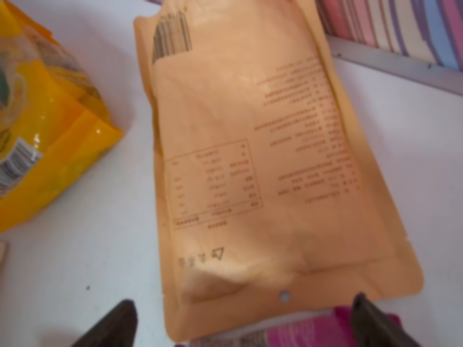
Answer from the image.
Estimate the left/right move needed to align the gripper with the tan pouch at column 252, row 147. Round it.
Measured sideways from the fingers, the position of the tan pouch at column 252, row 147 is 1 cm right.
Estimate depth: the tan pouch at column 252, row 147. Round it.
The camera sees the tan pouch at column 252, row 147 at a depth of 17 cm.
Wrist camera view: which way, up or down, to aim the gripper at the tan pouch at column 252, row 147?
Pointing the TCP at the tan pouch at column 252, row 147 means moving it in the image up.
